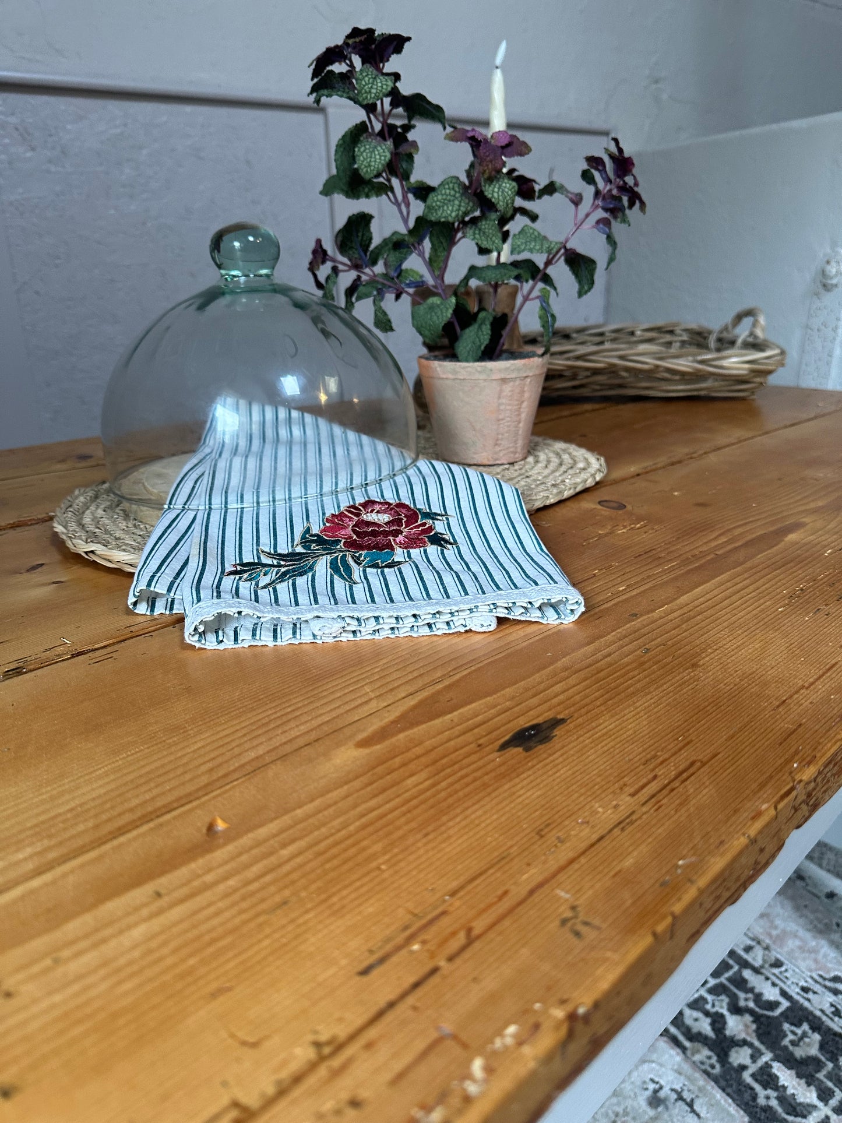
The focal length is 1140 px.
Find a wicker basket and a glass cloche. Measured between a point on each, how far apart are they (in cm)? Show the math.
Wicker basket: pixel (659, 359), depth ≈ 113.6 cm
Glass cloche: pixel (246, 370), depth ≈ 80.7 cm
Difference across the image ≈ 36.6 cm
Depth difference = 113.6 − 80.7 = 32.9 cm
Distance = √(difference across the image² + depth difference²) = √(36.6² + 32.9²) = 49.2 cm
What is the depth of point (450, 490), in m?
0.789
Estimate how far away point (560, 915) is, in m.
0.470
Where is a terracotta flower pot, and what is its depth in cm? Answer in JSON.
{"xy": [482, 405], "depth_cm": 89.4}
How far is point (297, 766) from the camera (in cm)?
53.7
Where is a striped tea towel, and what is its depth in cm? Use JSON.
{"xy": [338, 539], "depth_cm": 72.2}
